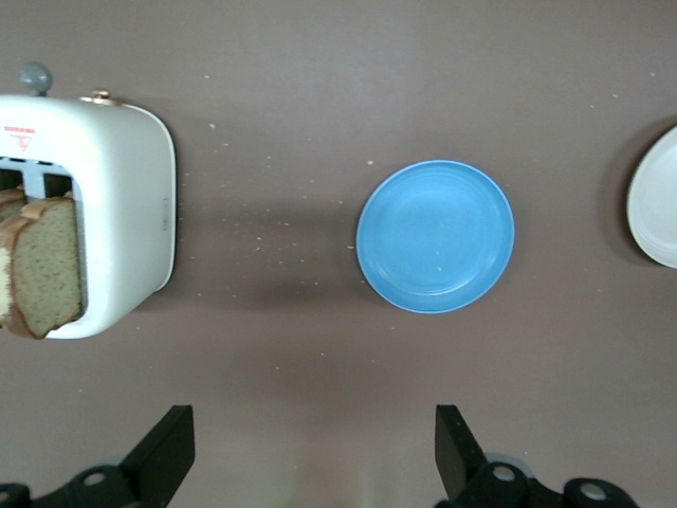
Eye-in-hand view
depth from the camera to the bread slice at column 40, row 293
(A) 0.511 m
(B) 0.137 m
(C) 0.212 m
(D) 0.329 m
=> (D)
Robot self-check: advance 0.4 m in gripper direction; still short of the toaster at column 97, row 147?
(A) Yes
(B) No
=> (B)
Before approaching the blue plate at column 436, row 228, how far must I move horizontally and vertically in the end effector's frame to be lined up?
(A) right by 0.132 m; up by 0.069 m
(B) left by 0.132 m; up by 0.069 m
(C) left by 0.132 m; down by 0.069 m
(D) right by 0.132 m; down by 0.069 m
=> (A)
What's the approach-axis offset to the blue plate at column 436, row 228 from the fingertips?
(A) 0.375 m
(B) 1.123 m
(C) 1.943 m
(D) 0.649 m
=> (A)
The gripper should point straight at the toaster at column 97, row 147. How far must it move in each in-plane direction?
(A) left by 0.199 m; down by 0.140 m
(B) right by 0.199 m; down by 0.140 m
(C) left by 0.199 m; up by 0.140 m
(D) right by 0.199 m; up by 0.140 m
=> (C)
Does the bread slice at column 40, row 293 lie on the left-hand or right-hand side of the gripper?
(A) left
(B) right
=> (A)
